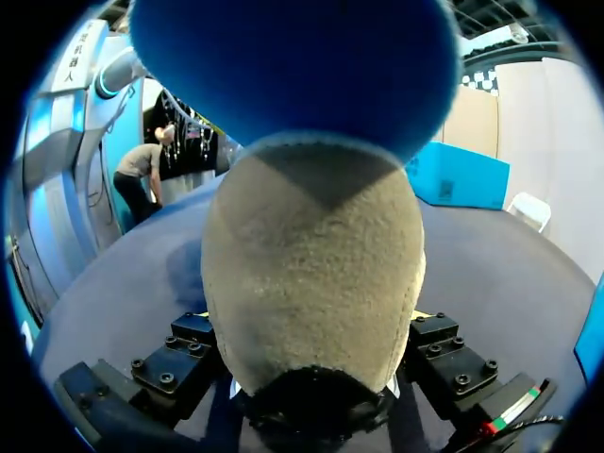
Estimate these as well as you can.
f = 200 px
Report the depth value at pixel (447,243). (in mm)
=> 236 millimeters.
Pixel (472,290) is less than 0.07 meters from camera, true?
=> No.
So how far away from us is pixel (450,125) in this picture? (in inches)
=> 71.4 inches.
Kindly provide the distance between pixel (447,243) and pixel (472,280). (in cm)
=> 8.3 centimeters.
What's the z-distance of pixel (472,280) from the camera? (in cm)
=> 16.4 centimeters.
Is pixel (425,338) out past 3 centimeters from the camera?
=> Yes.
